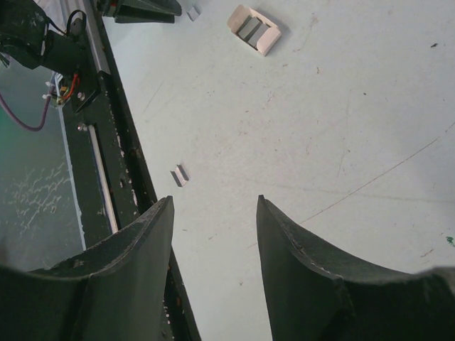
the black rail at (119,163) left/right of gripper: left
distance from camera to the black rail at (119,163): 17.8 inches
